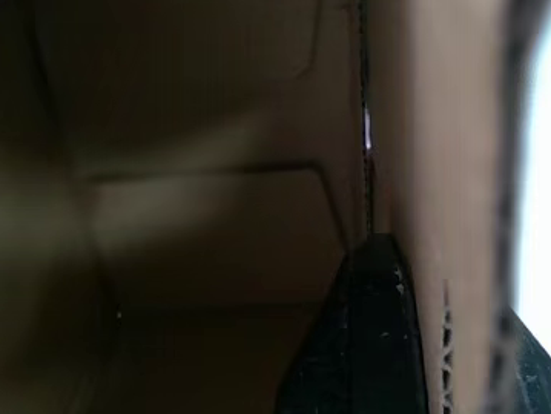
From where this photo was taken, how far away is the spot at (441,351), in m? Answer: 0.062
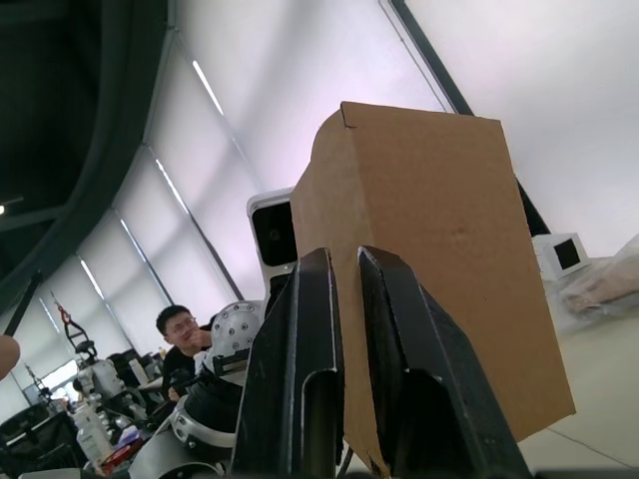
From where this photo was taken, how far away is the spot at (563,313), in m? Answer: 0.561
